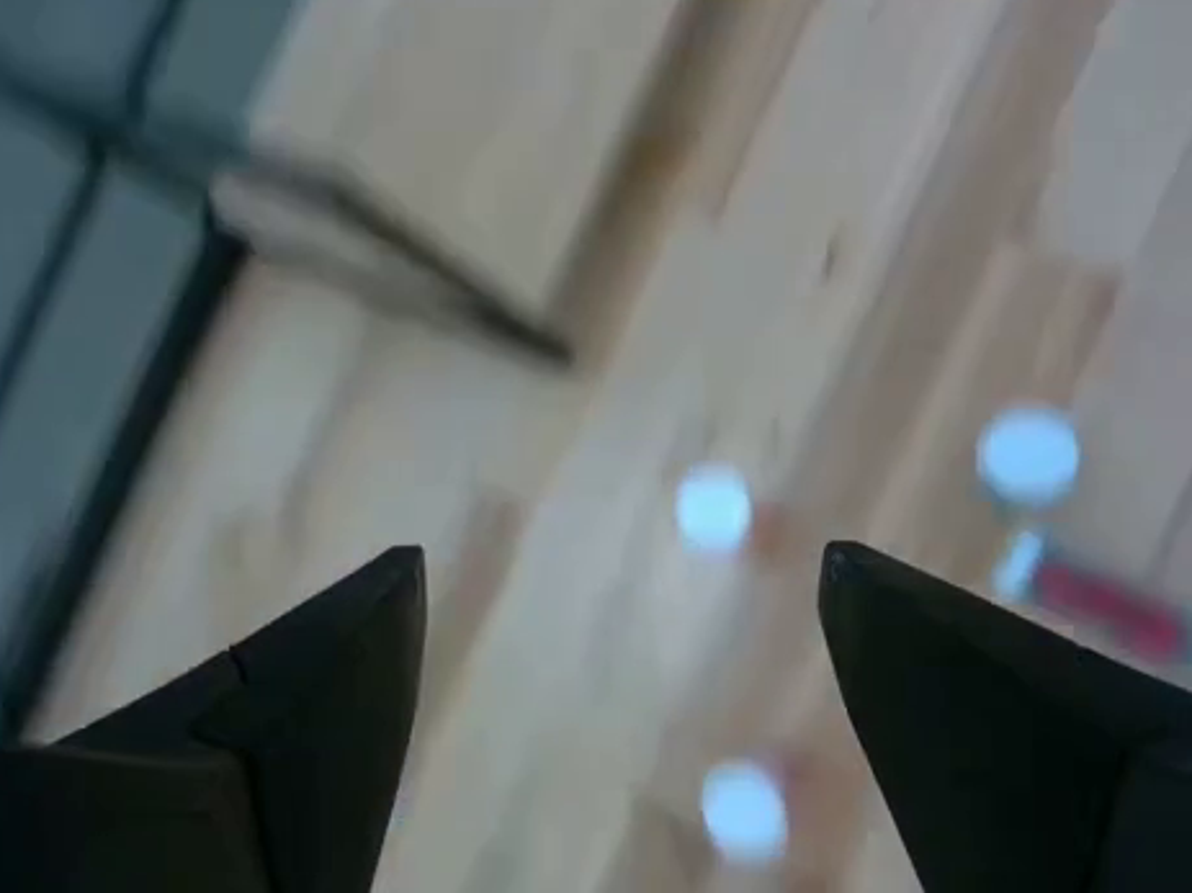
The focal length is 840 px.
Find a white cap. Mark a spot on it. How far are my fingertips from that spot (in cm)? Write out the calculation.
Where the fingertips would meet: at (623, 583), depth ≈ 11.0 cm
White cap: at (747, 817), depth ≈ 26.4 cm
Ahead = object depth − fingertip depth = 26.4 − 11.0 = 15.4 cm
Right of the fingertips ≈ 5.4 cm
Down from the fingertips ≈ 10.2 cm
Straight-line distance = √(ahead² + right² + down²) = √(15.4² + 5.4² + 10.2²) = 19.2 cm
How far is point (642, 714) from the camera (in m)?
0.344
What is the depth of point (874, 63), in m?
0.355
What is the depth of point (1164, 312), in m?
0.299
